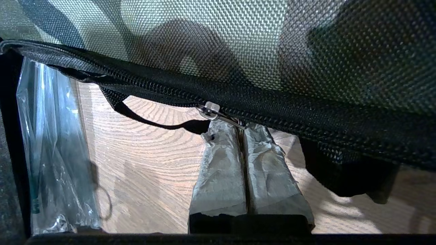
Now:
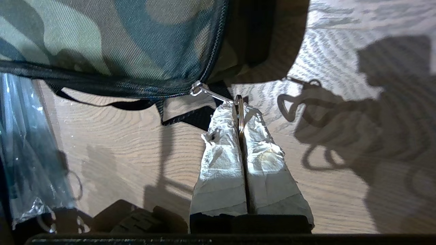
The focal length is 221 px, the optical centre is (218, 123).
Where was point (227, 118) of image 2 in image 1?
moved
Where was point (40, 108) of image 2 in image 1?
[75, 111]
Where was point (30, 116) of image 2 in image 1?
[64, 119]
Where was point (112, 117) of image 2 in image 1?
[164, 133]
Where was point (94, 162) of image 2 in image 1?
[131, 183]
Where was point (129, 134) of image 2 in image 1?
[185, 158]
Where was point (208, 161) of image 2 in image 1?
on the gripper
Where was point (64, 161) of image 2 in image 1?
[95, 174]
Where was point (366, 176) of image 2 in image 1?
out of view
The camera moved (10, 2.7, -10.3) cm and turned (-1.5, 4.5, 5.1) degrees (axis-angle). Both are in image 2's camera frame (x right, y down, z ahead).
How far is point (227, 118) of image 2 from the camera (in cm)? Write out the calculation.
In image 1: it moved, so can't triangulate
Depth ~ 9.9 cm
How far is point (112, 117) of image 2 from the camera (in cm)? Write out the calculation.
In image 1: (164, 133)
Lens distortion: small
With the camera's turn undone = (164, 133) rotated by (1.5, -4.5, -5.1) degrees = (146, 133)
Disparity in x = 146 - 112 = 34 px
Pixels from centre = 146 - 218 = -72 px
Depth = (focal length * move right - pixels from centre * move ahead) / disparity = (221 * 10 - (-72) * (-10.3)) / 34 = (2210 - 741.6) / 34 = 1468.4 / 34 = 43.2 cm
